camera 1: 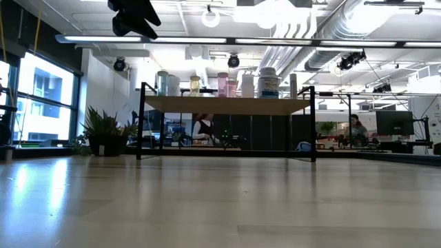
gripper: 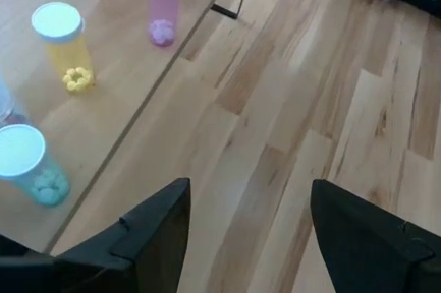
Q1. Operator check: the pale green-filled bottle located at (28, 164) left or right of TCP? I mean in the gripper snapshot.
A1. left

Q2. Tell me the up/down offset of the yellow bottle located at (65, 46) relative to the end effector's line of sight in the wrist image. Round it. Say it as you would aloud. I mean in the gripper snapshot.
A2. four centimetres up

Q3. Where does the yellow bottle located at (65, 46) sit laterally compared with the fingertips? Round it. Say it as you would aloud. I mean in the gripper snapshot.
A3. eleven centimetres to the left

